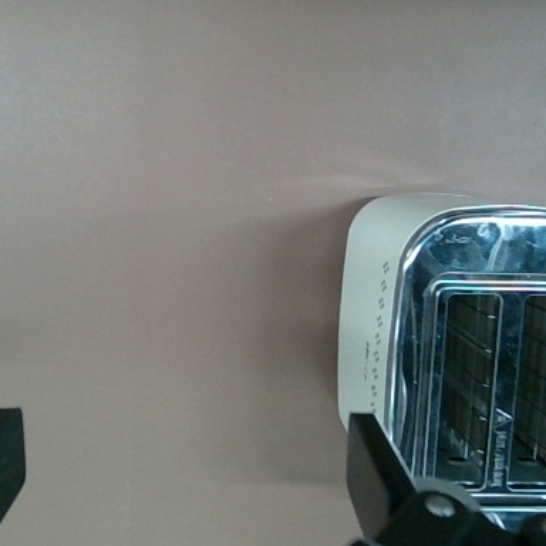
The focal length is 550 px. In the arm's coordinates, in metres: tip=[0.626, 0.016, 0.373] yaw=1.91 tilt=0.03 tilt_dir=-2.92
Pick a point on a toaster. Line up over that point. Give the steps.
Toaster: at (477, 336)
Going straight down, the gripper lands at: (210, 251)
Error right in the image ≈ 0.191 m
Error up in the image ≈ -0.043 m
Image right, in the arm's axes = (cos(yaw), sin(yaw)) = (cos(1.91), sin(1.91)) = (-0.333, 0.943)
Image up, in the arm's axes = (-sin(yaw), cos(yaw)) = (-0.943, -0.333)
Move = error right * image right + error up * image up = 0.191 * (-0.333, 0.943) + (-0.043) * (-0.943, -0.333) = (-0.023, 0.194) m
Goal = tip + move = (0.626, 0.016) + (-0.023, 0.194) = (0.603, 0.210) m
Distance to move = sqrt((-0.023)^2 + 0.194^2) = 0.195 m
Lined up already (within 0.02 m)? 0.195 >= 0.02, so no
